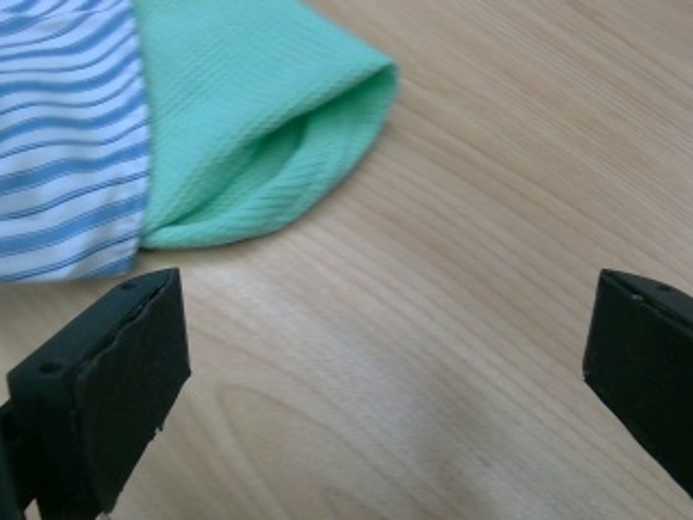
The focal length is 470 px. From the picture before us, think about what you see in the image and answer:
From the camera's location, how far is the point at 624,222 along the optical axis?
0.166 meters

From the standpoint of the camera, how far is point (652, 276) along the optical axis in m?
0.158

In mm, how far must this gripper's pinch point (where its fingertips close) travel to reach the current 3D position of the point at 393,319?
33

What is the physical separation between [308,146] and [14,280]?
0.091 metres

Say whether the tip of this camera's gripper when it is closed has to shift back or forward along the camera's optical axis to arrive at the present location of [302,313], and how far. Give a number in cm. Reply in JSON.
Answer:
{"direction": "forward", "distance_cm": 2.9}

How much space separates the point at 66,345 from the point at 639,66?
0.234 meters

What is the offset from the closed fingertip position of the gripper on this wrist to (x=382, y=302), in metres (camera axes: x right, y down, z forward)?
(0.002, 0.007, 0.033)

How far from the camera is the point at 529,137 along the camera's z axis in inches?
7.02

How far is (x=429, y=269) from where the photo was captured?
0.496 ft

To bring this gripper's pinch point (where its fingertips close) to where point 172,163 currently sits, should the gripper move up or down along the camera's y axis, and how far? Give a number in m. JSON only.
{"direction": "up", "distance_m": 0.037}

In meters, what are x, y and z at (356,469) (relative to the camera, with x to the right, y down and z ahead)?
(0.003, 0.055, 0.125)

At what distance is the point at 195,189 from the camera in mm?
145

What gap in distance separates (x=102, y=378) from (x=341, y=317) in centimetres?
8.5

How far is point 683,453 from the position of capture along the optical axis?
0.228ft

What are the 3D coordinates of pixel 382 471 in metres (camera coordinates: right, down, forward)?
(0.010, 0.056, 0.125)

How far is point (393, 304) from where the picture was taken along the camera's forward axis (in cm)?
14.5

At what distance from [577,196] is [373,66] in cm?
8.6

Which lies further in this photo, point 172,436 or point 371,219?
point 371,219

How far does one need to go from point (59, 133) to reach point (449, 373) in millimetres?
136

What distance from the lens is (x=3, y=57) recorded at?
150 millimetres

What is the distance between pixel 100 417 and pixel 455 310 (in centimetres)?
10.7

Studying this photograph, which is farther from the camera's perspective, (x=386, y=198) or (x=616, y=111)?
(x=616, y=111)

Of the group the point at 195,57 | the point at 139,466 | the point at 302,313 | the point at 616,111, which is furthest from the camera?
the point at 616,111

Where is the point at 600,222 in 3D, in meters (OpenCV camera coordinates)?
(0.090, -0.013, 0.165)

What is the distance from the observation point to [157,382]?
0.260ft

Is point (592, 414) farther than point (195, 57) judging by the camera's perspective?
No

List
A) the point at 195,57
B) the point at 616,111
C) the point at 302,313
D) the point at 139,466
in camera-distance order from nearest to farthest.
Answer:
the point at 139,466
the point at 302,313
the point at 195,57
the point at 616,111
